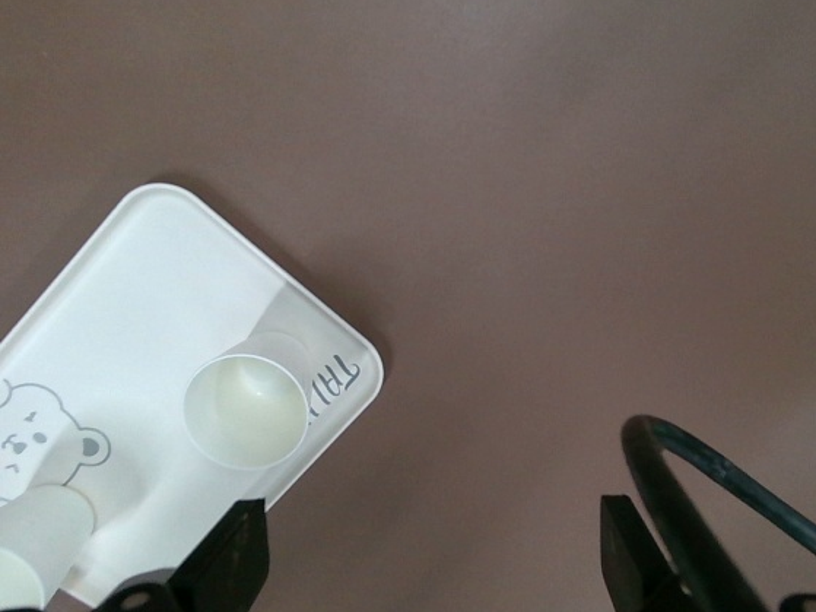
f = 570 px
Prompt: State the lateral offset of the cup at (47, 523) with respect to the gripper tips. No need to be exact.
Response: 0.28 m to the left or so.

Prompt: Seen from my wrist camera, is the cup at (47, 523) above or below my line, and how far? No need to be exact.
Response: Go 0.12 m down.

